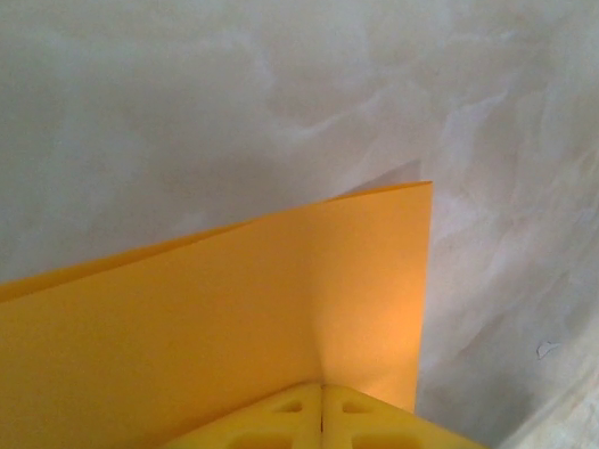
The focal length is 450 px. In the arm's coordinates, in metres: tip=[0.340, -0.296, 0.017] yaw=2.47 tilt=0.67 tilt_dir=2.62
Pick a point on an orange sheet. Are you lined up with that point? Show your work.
Orange sheet: pixel (93, 360)
Spot straight below the gripper: (318, 404)
Gap right in the image ≈ -0.040 m
Gap up in the image ≈ 0.028 m
Image right, in the arm's axes = (cos(yaw), sin(yaw)) = (cos(2.47), sin(2.47)) = (-0.783, 0.622)
Image up, in the arm's axes = (-sin(yaw), cos(yaw)) = (-0.622, -0.783)
Move = gap right × image right + gap up × image up = -0.040 × (-0.783, 0.622) + 0.028 × (-0.622, -0.783) = (0.014, -0.047) m
Target = tip + move = (0.340, -0.296) + (0.014, -0.047) = (0.354, -0.343) m
Length of the move = √(0.014² + (-0.047)²) = 0.049 m
Lined up (within 0.02 m)? 0.049 ≥ 0.02, so no
